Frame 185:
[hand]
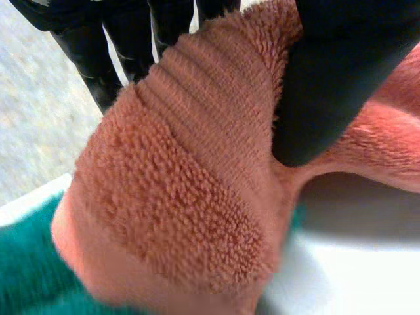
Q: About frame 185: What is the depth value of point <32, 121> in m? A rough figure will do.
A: 0.50 m
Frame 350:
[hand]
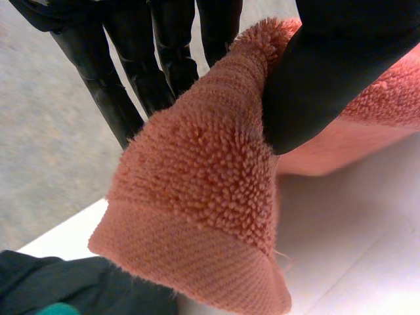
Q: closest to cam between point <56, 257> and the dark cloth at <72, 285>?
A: The dark cloth at <72, 285>
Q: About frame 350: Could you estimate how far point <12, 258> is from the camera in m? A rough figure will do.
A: 0.45 m
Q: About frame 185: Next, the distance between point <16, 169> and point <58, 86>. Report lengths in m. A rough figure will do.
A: 0.18 m
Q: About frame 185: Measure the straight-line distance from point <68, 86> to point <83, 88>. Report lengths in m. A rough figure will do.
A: 0.03 m
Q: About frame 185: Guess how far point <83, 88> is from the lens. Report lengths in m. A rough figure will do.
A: 0.53 m
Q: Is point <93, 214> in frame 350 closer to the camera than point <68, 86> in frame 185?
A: No
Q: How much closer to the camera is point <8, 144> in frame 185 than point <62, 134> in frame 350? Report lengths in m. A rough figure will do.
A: 0.09 m
